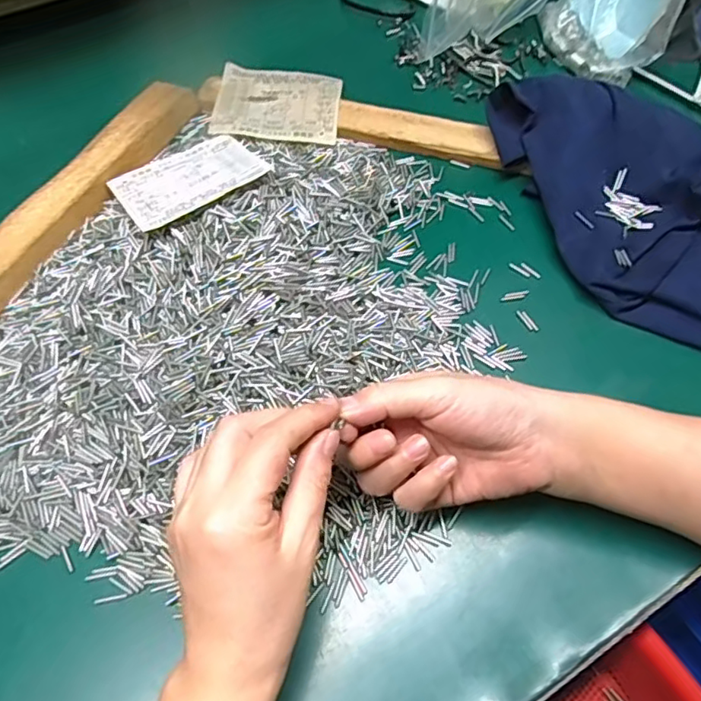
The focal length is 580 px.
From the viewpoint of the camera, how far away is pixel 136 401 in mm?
371

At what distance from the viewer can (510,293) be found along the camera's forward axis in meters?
0.427

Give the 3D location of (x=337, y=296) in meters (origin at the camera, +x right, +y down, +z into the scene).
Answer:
(-0.009, -0.038, 0.413)

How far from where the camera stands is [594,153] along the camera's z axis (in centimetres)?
45.9

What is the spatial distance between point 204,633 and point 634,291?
0.349 meters

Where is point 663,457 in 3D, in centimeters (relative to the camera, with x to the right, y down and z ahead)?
(16.1, 5.5, 29.9)

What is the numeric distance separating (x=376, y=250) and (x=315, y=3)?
354 mm

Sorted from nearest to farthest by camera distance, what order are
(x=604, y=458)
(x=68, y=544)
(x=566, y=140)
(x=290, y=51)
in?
(x=604, y=458)
(x=68, y=544)
(x=566, y=140)
(x=290, y=51)

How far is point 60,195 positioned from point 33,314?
10.2cm

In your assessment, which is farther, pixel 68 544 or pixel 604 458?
pixel 68 544

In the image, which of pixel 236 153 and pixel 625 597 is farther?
pixel 236 153

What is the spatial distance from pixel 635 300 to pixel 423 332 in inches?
5.96

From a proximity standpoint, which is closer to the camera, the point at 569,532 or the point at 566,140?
the point at 569,532

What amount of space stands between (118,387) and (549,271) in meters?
0.315

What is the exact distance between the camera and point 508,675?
0.995ft

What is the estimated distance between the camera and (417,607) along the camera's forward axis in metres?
0.321

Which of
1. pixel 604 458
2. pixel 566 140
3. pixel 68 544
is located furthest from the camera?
pixel 566 140

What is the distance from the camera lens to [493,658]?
0.307m

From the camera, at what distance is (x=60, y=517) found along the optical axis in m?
0.346

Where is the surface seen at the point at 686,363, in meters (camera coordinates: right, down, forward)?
(0.228, 0.009, 0.396)

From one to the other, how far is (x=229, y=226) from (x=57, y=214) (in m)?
0.132

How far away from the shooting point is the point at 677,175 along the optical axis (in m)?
0.445

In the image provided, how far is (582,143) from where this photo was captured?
45.6cm
